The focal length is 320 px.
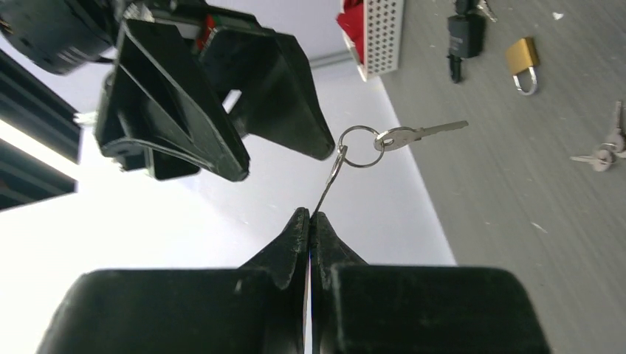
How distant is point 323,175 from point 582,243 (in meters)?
0.574

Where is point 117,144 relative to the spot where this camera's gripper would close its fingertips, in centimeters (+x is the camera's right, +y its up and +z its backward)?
(-10.9, 3.7, -3.1)

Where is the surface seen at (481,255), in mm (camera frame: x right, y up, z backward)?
(301, -137, -565)

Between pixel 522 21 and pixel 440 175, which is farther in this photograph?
pixel 440 175

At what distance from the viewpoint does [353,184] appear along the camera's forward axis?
0.821 meters

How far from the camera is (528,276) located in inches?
17.37

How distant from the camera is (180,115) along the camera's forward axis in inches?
5.84

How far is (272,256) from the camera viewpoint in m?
0.089

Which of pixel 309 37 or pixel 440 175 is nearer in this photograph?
pixel 440 175

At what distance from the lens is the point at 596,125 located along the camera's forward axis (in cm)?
28.3

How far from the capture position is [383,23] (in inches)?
25.37

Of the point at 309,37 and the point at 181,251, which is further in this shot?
the point at 309,37

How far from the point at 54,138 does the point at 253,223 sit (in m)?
2.024

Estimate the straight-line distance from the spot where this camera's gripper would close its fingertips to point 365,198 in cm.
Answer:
66.8

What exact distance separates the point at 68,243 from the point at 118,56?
930mm

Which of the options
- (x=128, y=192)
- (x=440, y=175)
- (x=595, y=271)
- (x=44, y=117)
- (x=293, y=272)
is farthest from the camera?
(x=44, y=117)

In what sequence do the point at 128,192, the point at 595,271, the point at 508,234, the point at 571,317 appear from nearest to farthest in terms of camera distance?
the point at 595,271, the point at 571,317, the point at 508,234, the point at 128,192

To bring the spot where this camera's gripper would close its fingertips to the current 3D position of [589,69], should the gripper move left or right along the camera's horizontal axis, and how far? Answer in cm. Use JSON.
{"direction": "right", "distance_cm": 24.6}

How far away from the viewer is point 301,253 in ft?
0.303

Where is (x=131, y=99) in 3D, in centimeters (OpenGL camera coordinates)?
(-9.6, 4.2, -16.7)

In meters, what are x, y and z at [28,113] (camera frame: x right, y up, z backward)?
(-1.780, 0.408, -1.976)

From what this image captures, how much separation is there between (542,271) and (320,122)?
405 millimetres

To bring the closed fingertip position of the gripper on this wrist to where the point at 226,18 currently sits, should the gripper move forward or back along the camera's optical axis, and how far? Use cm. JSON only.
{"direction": "forward", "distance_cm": 1.9}

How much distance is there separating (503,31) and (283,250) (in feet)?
1.350

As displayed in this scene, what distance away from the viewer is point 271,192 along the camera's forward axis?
0.837 metres

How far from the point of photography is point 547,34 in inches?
12.26

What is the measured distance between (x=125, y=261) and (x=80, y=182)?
299 millimetres
